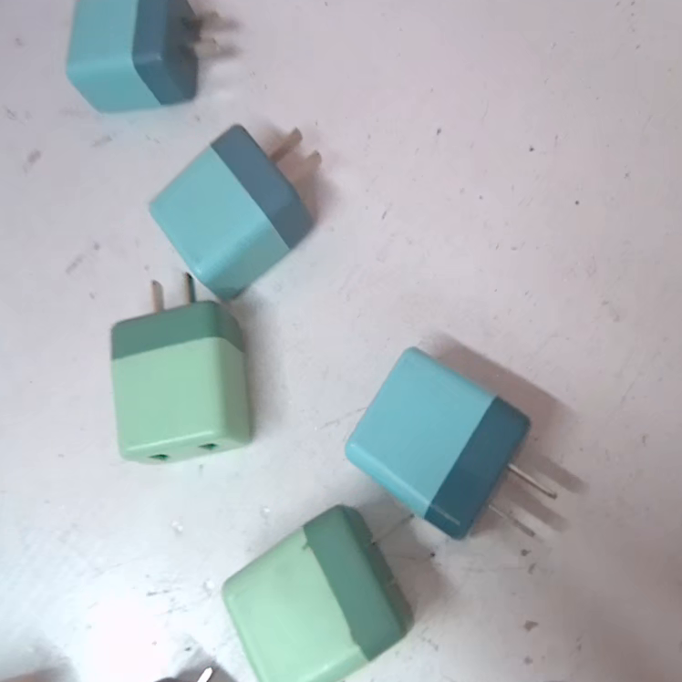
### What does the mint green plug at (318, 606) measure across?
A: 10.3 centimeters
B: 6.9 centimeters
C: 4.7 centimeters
C: 4.7 centimeters

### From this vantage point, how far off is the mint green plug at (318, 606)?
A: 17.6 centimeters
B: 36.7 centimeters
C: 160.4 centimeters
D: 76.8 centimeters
A: 17.6 centimeters

